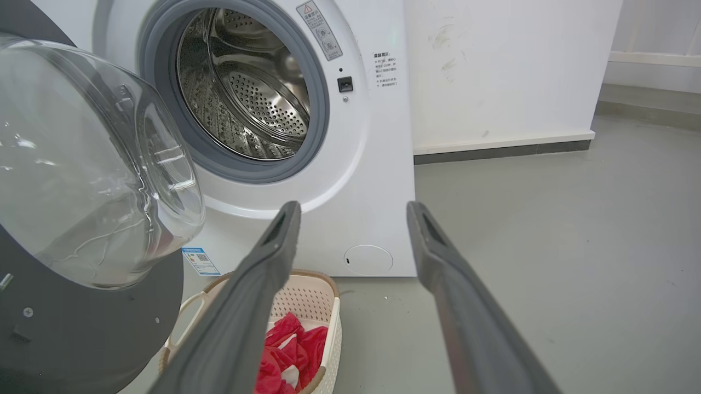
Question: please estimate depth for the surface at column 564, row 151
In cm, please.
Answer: 100.9 centimeters.

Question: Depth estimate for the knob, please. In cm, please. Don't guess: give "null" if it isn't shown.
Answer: null

